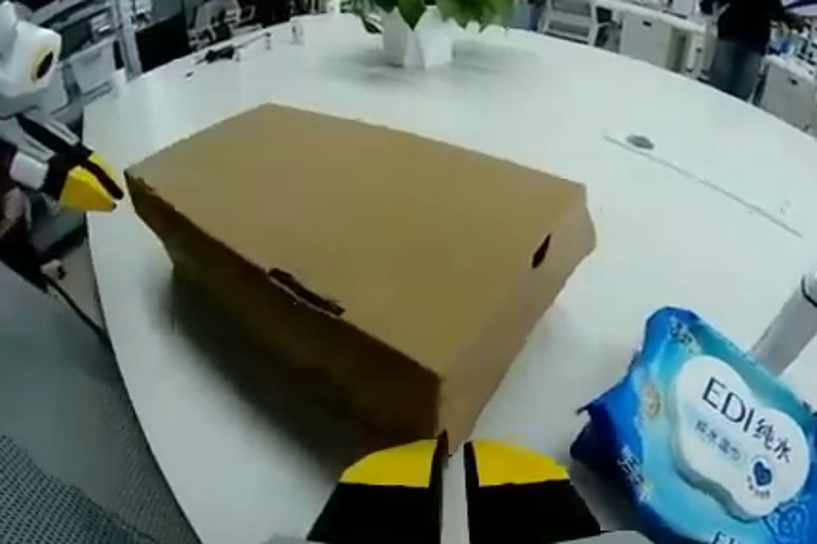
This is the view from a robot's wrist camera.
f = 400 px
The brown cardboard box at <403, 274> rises 10 centimeters from the table.
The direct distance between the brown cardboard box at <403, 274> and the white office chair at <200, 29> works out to 622 centimeters.
